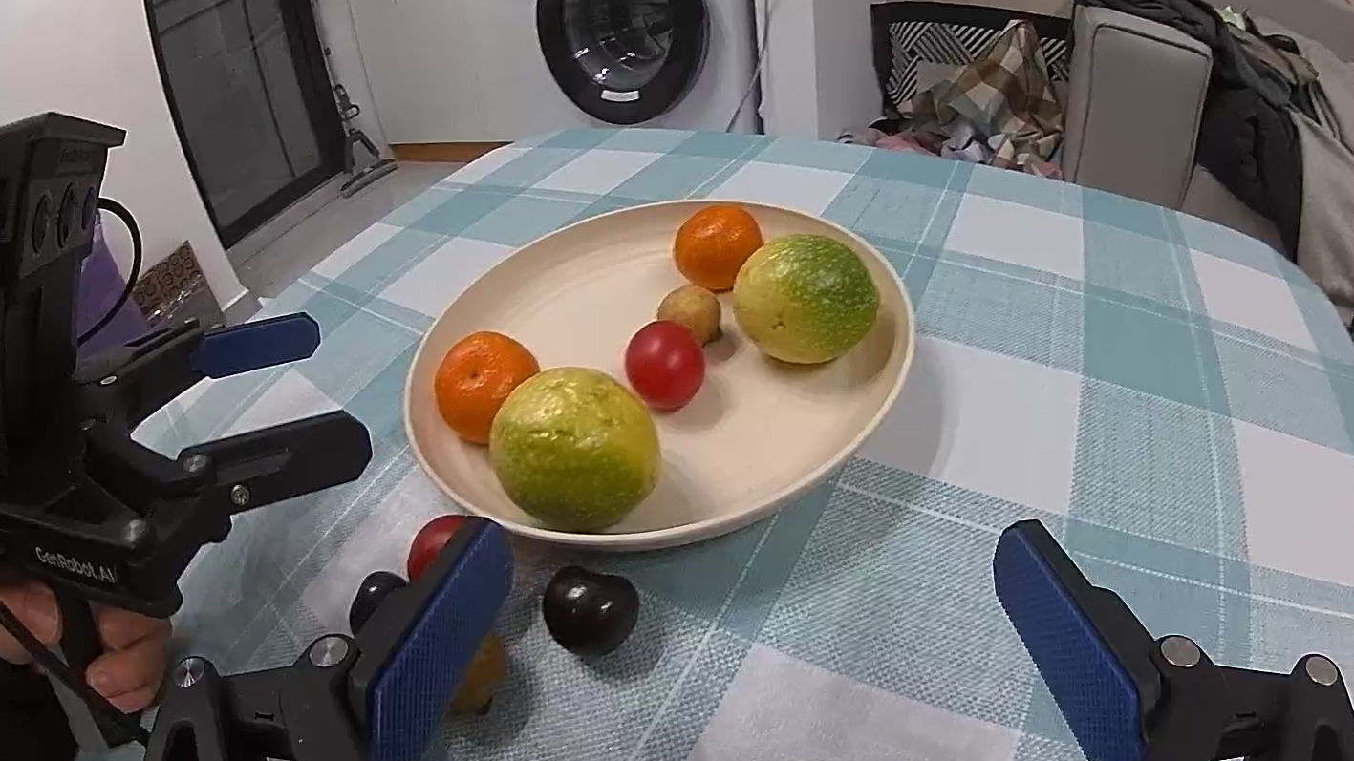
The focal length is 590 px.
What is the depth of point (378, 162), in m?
1.940
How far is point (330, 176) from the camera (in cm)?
182.4
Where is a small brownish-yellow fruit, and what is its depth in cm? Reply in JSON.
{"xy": [691, 306], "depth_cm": 21.9}
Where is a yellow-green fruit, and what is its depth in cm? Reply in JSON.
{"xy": [574, 448], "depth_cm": 14.4}
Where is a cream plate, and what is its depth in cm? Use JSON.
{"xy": [765, 431], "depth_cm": 20.0}
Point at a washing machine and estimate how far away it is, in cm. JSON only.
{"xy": [617, 9], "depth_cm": 125.3}
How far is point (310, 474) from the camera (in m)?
0.112
